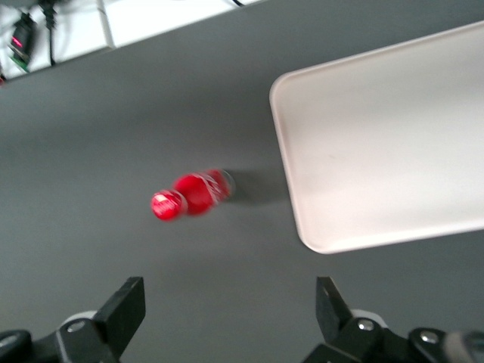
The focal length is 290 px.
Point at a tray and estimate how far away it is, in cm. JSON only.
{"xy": [393, 166], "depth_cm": 41.9}
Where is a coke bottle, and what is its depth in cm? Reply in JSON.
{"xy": [190, 195], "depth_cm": 34.5}
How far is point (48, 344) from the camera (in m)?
0.095
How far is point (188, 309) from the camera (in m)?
0.489
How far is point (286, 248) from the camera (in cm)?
45.4
